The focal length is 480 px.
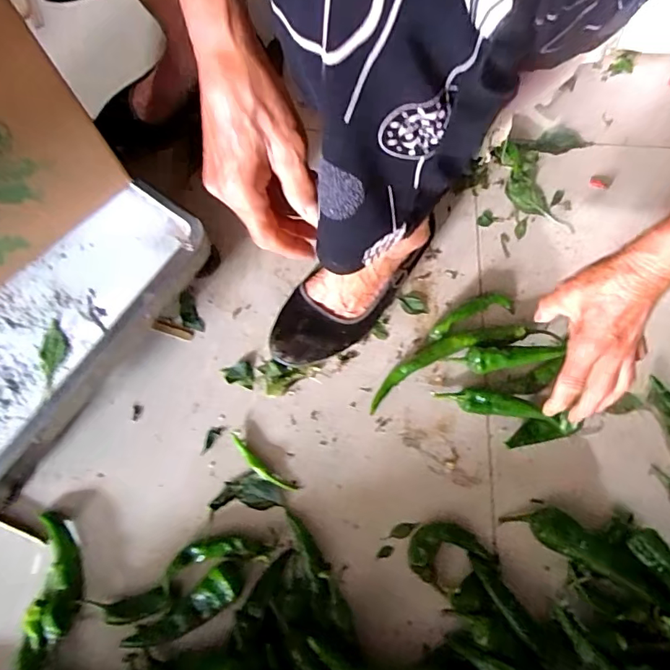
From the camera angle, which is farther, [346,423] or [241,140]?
[346,423]

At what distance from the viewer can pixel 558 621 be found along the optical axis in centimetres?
47.0

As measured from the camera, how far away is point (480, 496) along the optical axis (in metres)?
0.505

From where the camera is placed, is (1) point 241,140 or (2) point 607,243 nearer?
(1) point 241,140

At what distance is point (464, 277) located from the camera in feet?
1.858

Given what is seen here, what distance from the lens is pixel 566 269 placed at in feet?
1.883

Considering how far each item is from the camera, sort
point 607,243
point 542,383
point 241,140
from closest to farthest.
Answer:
point 241,140 < point 542,383 < point 607,243

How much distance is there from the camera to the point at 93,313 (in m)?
0.441

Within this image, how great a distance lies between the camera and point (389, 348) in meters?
0.544

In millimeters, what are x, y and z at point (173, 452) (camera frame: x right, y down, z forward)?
(-172, 125, 508)

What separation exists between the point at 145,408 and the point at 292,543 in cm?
21.3

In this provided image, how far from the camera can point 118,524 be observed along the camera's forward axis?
49.4 cm

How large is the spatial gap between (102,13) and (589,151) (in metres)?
0.653

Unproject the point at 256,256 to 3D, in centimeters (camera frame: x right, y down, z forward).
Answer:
(-9.2, -9.2, 56.2)

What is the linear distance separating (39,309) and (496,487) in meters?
0.488

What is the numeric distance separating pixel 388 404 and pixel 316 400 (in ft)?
0.261

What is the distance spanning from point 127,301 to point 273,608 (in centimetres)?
32.1

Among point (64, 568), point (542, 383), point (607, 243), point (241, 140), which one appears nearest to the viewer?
point (241, 140)

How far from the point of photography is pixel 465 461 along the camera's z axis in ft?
1.688

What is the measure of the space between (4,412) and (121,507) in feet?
0.501

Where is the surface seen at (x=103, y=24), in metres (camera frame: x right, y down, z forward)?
(-0.301, -0.404, 0.623)

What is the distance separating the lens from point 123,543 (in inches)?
19.18
